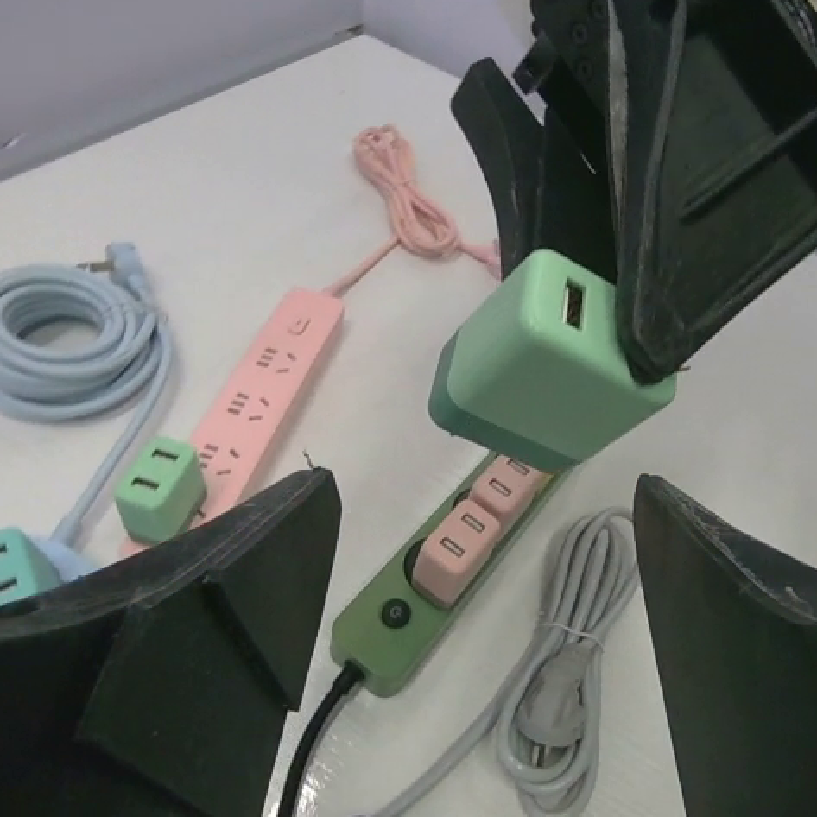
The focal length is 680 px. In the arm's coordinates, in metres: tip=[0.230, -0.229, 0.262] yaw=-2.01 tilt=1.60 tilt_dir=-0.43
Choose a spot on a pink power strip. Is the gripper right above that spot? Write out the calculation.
Pink power strip: at (242, 424)
Where the gripper would land: (396, 762)
Gap right in the picture ≈ -0.116 m
Gap up in the picture ≈ 0.173 m
Picture right, in the arm's axes = (cos(yaw), sin(yaw)) = (cos(-2.01), sin(-2.01)) = (-0.425, -0.905)
Picture up, in the arm's axes = (-sin(yaw), cos(yaw)) = (0.905, -0.425)
Move = gap right · picture right + gap up · picture up = -0.116 · (-0.425, -0.905) + 0.173 · (0.905, -0.425) = (0.206, 0.031) m
Target = tip + move = (0.230, -0.229) + (0.206, 0.031) = (0.436, -0.198) m
Distance to move = √(0.206² + 0.031²) = 0.208 m
Lined up (within 0.02 m)? 0.208 ≥ 0.02, so no
